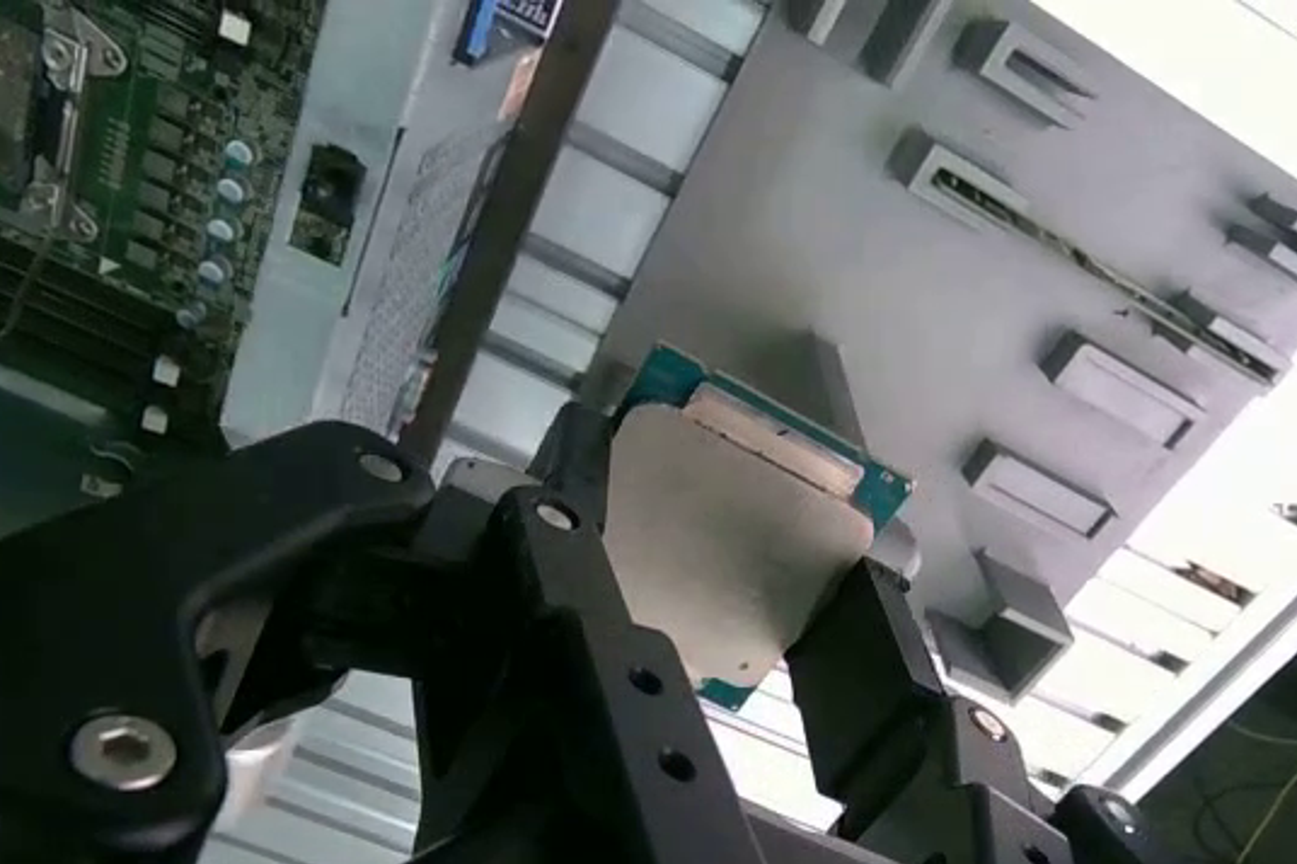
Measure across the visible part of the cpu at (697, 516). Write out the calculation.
True size ≈ 4.1 cm
Edges: (610, 461), (824, 598)
Apparent size = √((824 − 610)² + (598 − 461)²) = 254 px
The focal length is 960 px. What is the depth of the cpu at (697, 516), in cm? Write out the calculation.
Distance from the camera = focal length × true size ÷ apparent size = 960 × 4.1 ÷ 254 = 15.5 cm
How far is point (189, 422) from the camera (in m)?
0.35
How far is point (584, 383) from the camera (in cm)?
35.8
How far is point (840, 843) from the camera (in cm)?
9.4
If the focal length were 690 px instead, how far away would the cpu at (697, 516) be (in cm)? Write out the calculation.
Distance from the camera = focal length × true size ÷ apparent size = 690 × 4.1 ÷ 254 = 11.1 cm
